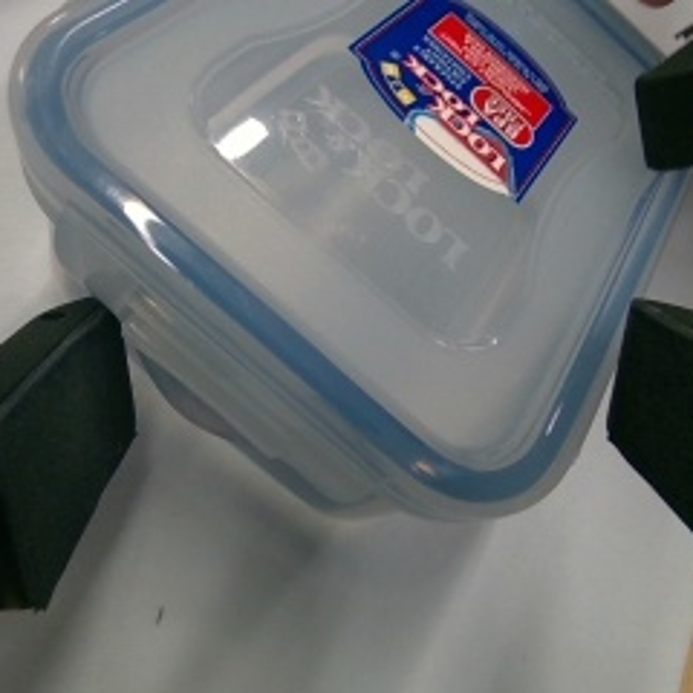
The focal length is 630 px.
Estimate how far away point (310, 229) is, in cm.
7.8
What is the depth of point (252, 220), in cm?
7.5
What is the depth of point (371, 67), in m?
0.099
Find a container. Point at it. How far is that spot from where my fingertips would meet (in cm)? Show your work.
Where the fingertips would meet: pixel (385, 358), depth ≈ 11.2 cm
Container: pixel (339, 246), depth ≈ 7.9 cm
Ahead = object depth - fingertip depth = 7.9 - 11.2 = -3.3 cm
Right of the fingertips ≈ -0.9 cm
Down from the fingertips ≈ -1.4 cm
Straight-line distance = √(ahead² + right² + down²) = √((-3.3)² + (-0.9)² + (-1.4)²) = 3.7 cm
